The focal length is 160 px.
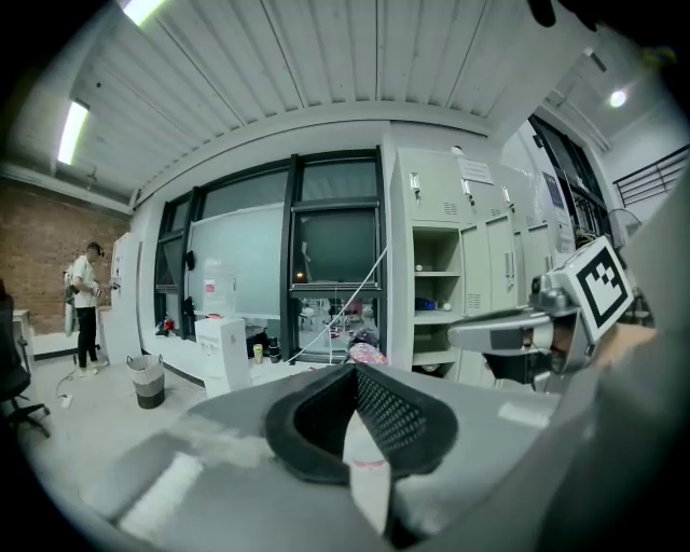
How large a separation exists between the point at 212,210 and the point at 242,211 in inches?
26.12

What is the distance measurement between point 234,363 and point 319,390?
4.567 feet

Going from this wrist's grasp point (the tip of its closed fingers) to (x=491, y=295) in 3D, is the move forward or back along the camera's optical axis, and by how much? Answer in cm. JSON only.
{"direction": "forward", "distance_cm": 42.8}

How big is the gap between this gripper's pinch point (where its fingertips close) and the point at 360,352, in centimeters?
114.4

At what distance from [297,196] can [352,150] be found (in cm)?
79.7

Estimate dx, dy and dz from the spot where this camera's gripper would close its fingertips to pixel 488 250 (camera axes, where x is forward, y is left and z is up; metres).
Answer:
(0.436, -0.556, 0.183)

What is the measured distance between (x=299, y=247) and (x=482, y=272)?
1535 mm

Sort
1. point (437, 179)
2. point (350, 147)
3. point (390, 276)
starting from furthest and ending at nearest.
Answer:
point (350, 147) → point (390, 276) → point (437, 179)

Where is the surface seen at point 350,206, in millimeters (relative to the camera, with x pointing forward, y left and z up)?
(1430, 4, 704)

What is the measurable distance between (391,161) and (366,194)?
46.1 cm

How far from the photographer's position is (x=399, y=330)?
33.25 inches

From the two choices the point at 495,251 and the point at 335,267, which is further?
the point at 335,267

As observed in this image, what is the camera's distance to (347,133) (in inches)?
50.48

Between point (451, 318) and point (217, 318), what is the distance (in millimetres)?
1500

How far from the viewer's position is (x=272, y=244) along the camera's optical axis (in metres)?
1.571

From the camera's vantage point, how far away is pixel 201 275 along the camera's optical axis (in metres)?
1.670

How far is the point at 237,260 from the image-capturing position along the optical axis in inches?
63.48

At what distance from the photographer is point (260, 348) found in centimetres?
130.9

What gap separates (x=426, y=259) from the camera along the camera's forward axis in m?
1.068

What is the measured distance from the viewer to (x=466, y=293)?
2.179 ft

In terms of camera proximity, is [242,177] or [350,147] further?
[242,177]

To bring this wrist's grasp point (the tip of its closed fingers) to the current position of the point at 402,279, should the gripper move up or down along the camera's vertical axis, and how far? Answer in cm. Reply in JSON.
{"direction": "up", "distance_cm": 6.5}

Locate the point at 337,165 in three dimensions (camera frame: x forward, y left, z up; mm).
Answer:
(1608, 151, 1322)

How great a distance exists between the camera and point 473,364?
64.1 centimetres

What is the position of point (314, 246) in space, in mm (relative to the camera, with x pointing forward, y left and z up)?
(1608, 376, 364)

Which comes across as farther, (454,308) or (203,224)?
(203,224)

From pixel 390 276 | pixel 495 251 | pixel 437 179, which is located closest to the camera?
pixel 495 251
